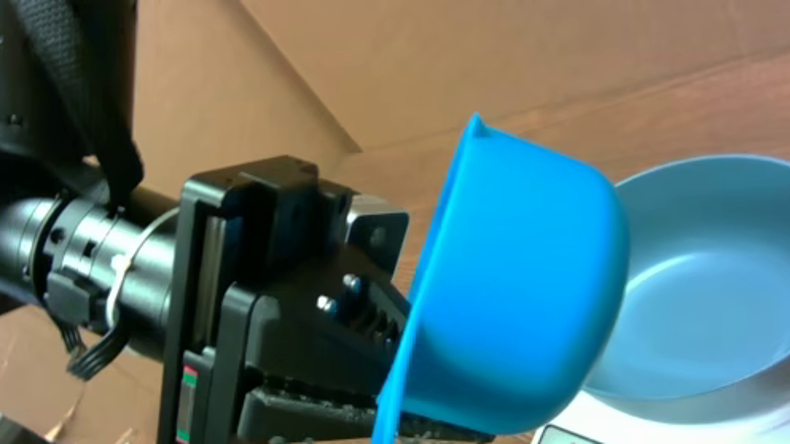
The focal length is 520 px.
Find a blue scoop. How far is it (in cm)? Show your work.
Pixel: (521, 268)
Edges: (402, 340), (576, 393)
Span in the image = √((576 - 402)² + (393 - 340)²) = 182 px
True span ≈ 4.1 cm
Distance from the camera = focal length · true span / span in the image = 520 · 4.1 / 182 = 11.7 cm
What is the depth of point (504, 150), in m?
0.117
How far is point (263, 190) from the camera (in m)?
0.151
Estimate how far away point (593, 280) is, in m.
0.107
